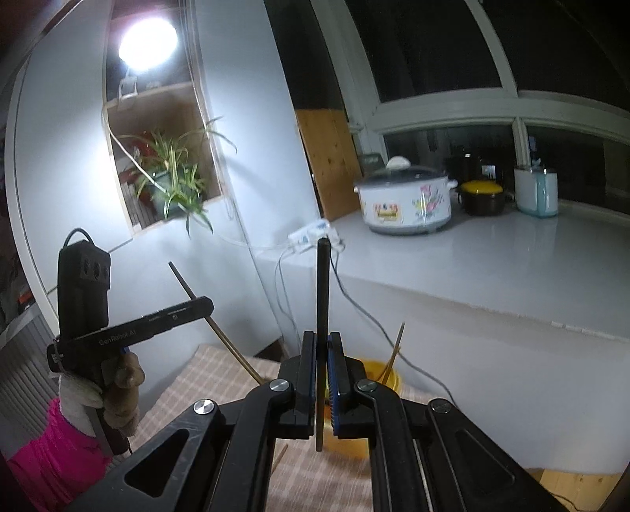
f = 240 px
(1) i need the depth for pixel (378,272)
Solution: Somewhere near 44.7 cm.
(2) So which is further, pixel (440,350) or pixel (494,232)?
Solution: The farther one is pixel (494,232).
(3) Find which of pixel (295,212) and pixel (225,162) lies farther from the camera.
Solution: Pixel (295,212), by depth.
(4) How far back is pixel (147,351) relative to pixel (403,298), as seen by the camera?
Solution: by 12.3 cm
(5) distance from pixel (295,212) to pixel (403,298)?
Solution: Straight line: 51.1 cm.
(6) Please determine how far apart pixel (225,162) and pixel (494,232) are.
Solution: approx 73.4 cm
